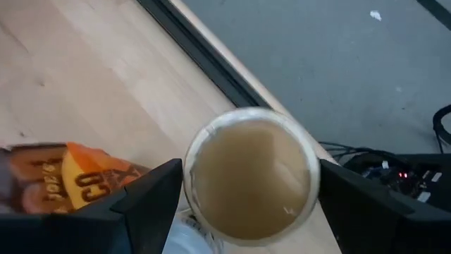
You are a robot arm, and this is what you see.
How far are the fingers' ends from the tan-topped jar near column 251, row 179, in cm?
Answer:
It's 1.4 centimeters.
